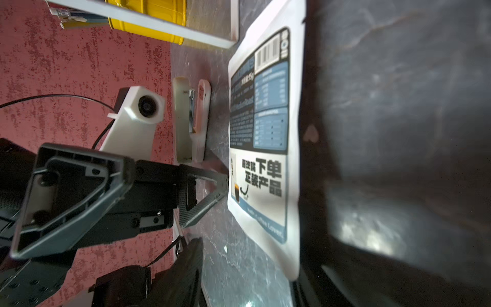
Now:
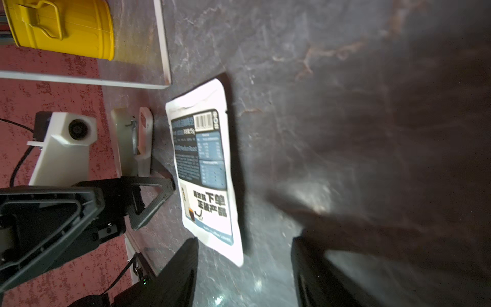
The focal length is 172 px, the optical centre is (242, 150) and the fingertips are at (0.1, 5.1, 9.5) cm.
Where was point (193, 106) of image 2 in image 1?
[258, 40]
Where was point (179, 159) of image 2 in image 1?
[232, 123]
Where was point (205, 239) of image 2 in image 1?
[248, 229]
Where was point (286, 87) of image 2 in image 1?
out of view
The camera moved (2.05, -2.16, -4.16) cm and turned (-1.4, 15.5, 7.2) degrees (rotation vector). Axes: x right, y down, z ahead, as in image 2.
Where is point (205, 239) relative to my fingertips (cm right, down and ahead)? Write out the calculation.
Match in image 1: (248, 229)
Lens distortion: small, but non-square pixels can throw off triangulation
Estimated depth ≈ 15.4 cm
Right of the camera ≈ -3.3 cm
Down from the camera ≈ 7.5 cm
Offset = (right, down, depth) − fingertips = (-3.3, 7.5, 15.4) − (0.1, 5.1, 9.5) = (-3.4, 2.4, 5.9) cm
Between the fingers? no
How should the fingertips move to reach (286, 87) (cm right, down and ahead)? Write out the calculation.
Match in image 1: out of view, so can't triangulate
Estimated depth ≈ 8.7 cm
Right of the camera ≈ 2.2 cm
Down from the camera ≈ -3.0 cm
Offset = (right, down, depth) − fingertips = (2.2, -3.0, 8.7) − (0.1, 5.1, 9.5) = (2.1, -8.1, -0.8) cm
Between the fingers? no
